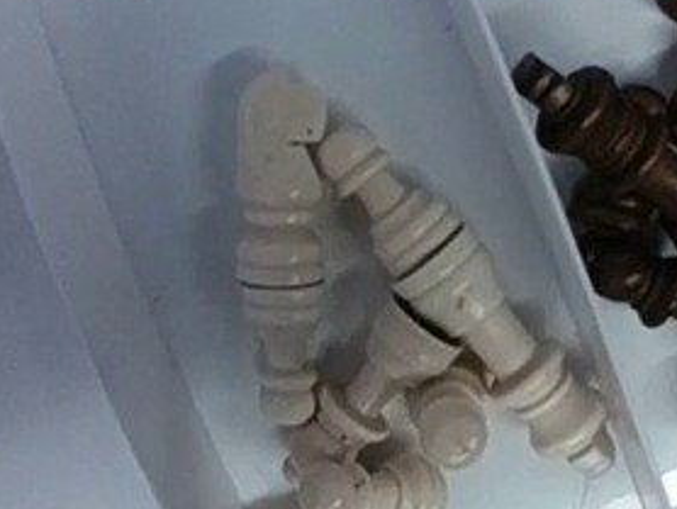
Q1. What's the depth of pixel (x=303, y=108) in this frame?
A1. About 14.6 cm

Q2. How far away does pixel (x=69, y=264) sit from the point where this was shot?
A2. About 14.0 cm

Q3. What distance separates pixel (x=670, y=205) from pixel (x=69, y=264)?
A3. About 10.5 cm

